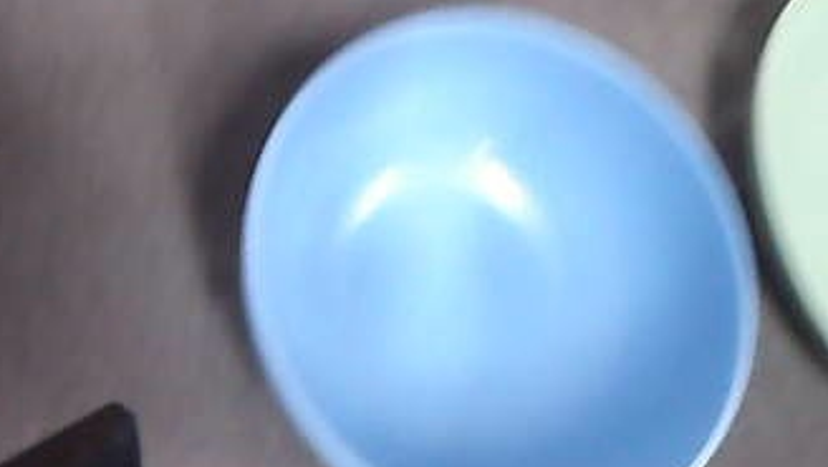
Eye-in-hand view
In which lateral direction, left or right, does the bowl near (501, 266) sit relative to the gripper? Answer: Left.
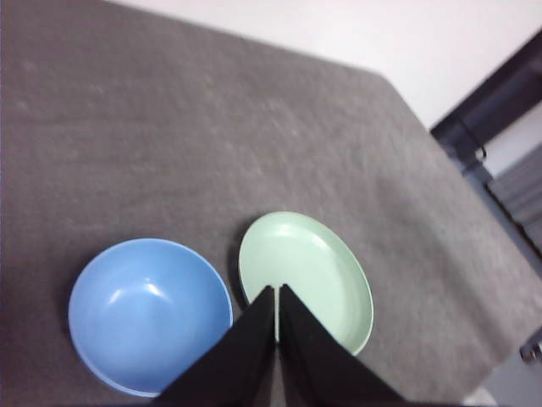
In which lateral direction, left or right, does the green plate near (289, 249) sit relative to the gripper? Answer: Right.
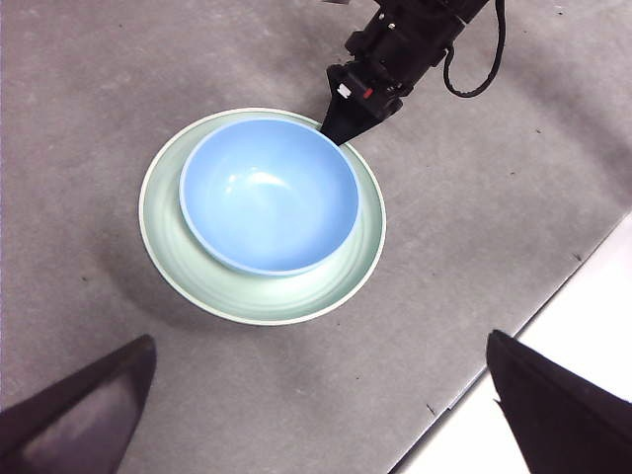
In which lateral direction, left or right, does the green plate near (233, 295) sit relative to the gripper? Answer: Left.
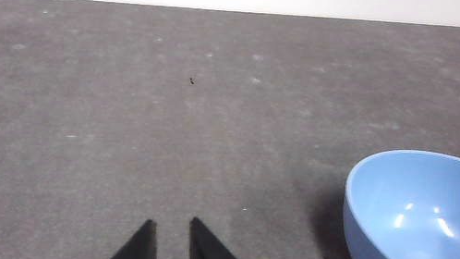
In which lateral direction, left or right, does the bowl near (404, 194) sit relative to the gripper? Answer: Right.
